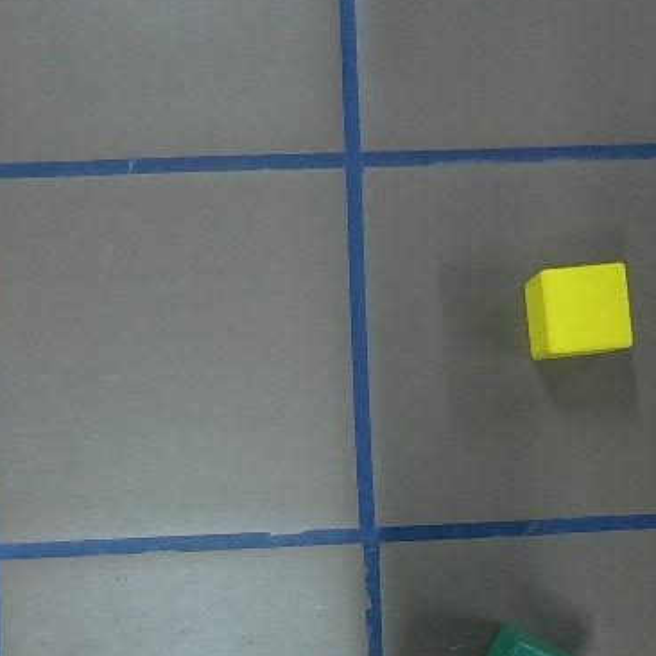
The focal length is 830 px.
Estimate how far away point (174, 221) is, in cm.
52.3
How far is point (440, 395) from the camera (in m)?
0.529
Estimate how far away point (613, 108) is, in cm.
53.2
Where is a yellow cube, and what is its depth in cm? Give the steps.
Position in the image: (578, 305)
Opposite edges: (527, 316), (629, 305)
Apparent size = √((629 − 527)² + (316 − 305)²) = 103 px
Real size ≈ 5.9 cm
Distance = focal length × real size / apparent size = 830 × 5.9 / 103 = 47.5 cm
